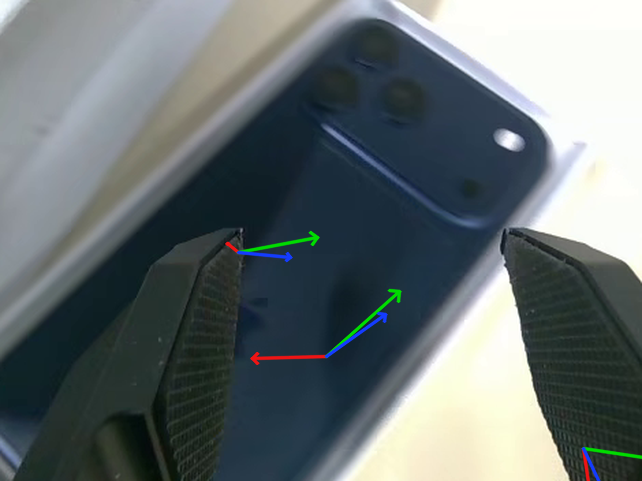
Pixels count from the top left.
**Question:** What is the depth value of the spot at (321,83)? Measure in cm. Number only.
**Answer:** 16.5

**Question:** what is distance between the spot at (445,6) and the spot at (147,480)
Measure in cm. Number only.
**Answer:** 18.1

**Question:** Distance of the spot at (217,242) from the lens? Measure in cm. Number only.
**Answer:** 8.8

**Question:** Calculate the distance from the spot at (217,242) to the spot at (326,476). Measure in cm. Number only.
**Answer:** 6.9

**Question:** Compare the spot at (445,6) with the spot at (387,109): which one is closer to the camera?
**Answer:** spot at (387,109)

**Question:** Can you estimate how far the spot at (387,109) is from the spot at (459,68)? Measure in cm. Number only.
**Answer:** 2.8

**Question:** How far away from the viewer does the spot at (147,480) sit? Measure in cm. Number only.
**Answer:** 6.2

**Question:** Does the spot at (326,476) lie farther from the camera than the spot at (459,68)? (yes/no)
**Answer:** no

